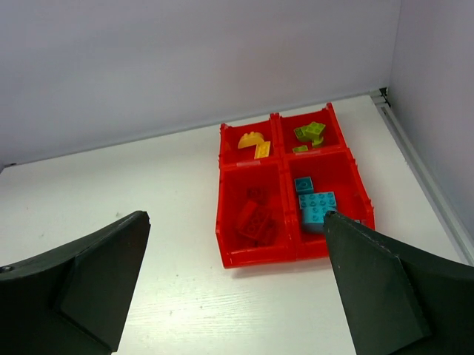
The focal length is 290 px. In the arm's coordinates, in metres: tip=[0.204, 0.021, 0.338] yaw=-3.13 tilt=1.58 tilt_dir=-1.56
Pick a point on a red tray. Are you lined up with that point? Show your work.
Red tray: at (265, 179)
Spot straight below the gripper: (296, 352)
Error right in the image ≈ -0.019 m
Error up in the image ≈ 0.286 m
Image right, in the arm's axes = (cos(yaw), sin(yaw)) = (cos(-3.13), sin(-3.13)) = (-1.000, -0.012)
Image up, in the arm's axes = (-sin(yaw), cos(yaw)) = (0.012, -1.000)
Move = error right · image right + error up · image up = -0.019 · (-1.000, -0.012) + 0.286 · (0.012, -1.000) = (0.022, -0.286) m
Target = tip + move = (0.204, 0.021) + (0.022, -0.286) = (0.226, -0.265) m
Distance to move = √(0.022² + (-0.286)²) = 0.287 m
Lined up (within 0.02 m)? 0.287 ≥ 0.02, so no
